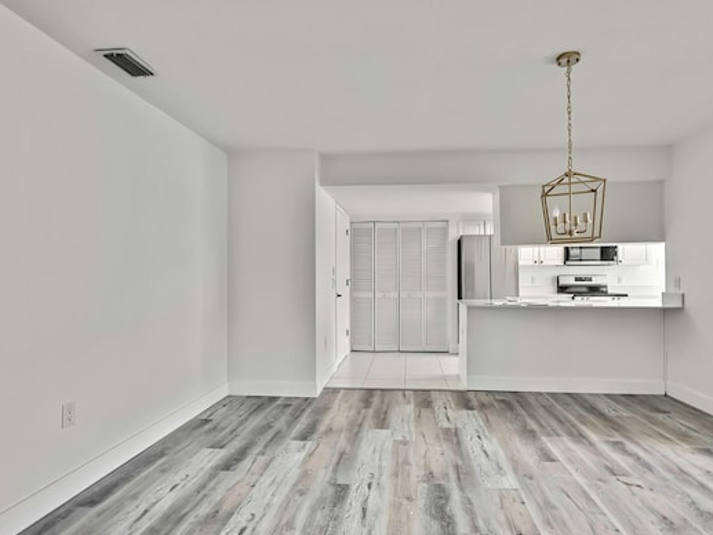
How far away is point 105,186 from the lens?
2.80m

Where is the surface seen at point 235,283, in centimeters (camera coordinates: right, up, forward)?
(-118, -16, 456)

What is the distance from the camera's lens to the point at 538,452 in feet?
9.65

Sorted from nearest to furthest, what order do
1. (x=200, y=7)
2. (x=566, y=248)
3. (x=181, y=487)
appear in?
(x=200, y=7) < (x=181, y=487) < (x=566, y=248)

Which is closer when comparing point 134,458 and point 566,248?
point 134,458

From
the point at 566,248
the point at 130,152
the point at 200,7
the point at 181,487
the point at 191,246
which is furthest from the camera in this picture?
the point at 566,248

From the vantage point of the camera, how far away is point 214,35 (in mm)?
2371

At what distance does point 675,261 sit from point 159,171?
15.1 feet

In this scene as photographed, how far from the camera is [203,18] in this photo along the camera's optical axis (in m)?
2.22

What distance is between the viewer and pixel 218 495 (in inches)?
94.9

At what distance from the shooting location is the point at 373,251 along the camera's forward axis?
7.27 metres

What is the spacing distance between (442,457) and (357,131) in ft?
8.53

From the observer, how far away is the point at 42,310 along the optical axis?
2.29 m

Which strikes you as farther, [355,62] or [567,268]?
[567,268]

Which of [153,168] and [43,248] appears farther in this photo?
[153,168]

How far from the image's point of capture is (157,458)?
2948 millimetres

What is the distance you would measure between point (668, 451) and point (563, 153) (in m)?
2.76

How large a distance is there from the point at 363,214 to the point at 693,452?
4.68 meters

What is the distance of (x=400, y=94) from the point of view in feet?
10.2

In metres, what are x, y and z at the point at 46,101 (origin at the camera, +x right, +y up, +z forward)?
(-1.53, 0.82, 2.35)

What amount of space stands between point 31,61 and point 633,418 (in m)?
4.57

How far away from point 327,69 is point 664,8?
170cm

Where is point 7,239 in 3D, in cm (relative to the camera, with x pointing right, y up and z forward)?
(-155, 13, 211)
